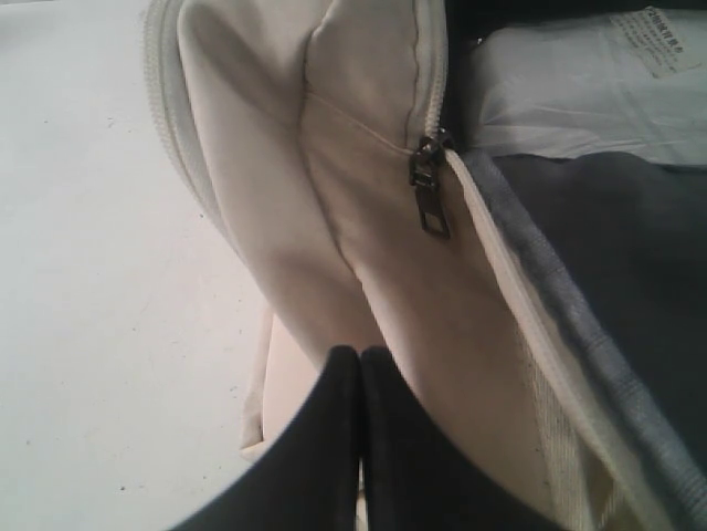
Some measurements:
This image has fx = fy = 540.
The spot at pixel (243, 366) — depth?
a) 0.249 metres
b) 0.141 metres
c) 0.045 metres
d) 0.080 metres
a
What's the as-the-crow-flies distance from the spot at pixel (54, 454) to the spot at pixel (254, 433)?
a) 0.083 metres
b) 0.046 metres
a
Of the spot at pixel (93, 154) and the spot at pixel (534, 445), which one is farther from the camera?
a) the spot at pixel (534, 445)
b) the spot at pixel (93, 154)
b
What is the depth value of the spot at pixel (386, 276)?
a) 0.139 metres
b) 0.066 metres
c) 0.032 metres
a
Estimate the real-world distance between the spot at pixel (386, 276) and the spot at pixel (243, 366).
a) 0.346 metres
b) 0.215 metres
c) 0.134 metres
c
I want to know how far the spot at pixel (54, 454) is from the camera.
a) 0.226 metres
b) 0.817 metres
c) 1.553 metres
d) 0.430 metres
a
